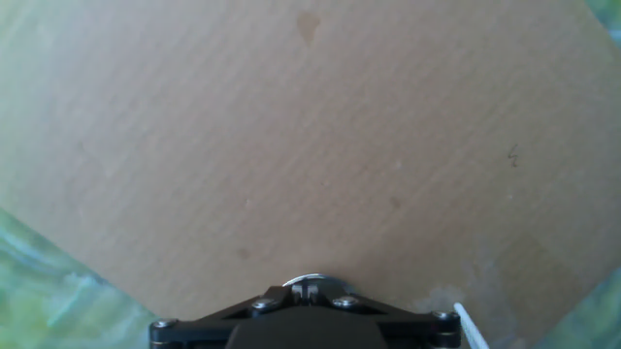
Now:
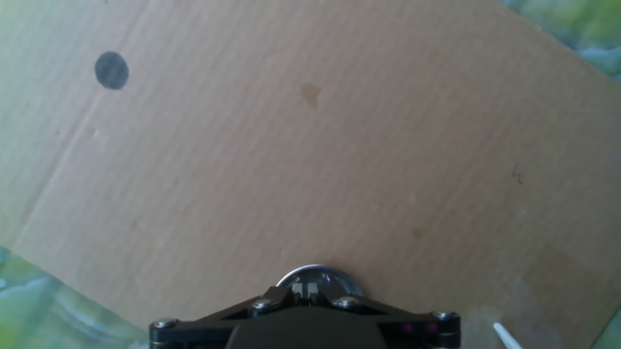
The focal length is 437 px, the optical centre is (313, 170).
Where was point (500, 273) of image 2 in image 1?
[472, 255]
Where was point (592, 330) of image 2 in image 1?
[551, 322]
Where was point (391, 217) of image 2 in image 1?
[372, 182]
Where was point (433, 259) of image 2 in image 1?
[407, 231]
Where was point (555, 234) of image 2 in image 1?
[536, 223]
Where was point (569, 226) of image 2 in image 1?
[551, 217]
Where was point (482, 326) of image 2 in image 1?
[443, 303]
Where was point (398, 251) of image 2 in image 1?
[372, 218]
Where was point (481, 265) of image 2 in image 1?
[455, 244]
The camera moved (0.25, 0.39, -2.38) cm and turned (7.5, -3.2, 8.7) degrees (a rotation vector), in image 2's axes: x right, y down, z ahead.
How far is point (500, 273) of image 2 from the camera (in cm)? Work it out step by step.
Match in image 1: (472, 255)
Lens distortion: small
Corrected for the turn = (472, 255) rotated by (-7.5, 3.2, -8.7) degrees = (522, 290)
Disparity in x = 522 - 500 = 22 px
Pixels from centre = 522 - 313 = 209 px
Depth = (focal length * move right - pixels from centre * move ahead) / disparity = (437 * 0.25 - 209 * (-2.38)) / 22 = (109.25 - (-497.42)) / 22 = 606.67 / 22 = 27.6 cm
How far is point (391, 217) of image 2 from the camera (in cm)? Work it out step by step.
Match in image 1: (372, 182)
Lens distortion: small
Corrected for the turn = (372, 182) rotated by (-7.5, 3.2, -8.7) degrees = (403, 229)
Disparity in x = 403 - 391 = 12 px
Pixels from centre = 403 - 313 = 90 px
Depth = (focal length * move right - pixels from centre * move ahead) / disparity = (437 * 0.25 - 90 * (-2.38)) / 12 = (109.25 - (-214.2)) / 12 = 323.45 / 12 = 27.0 cm
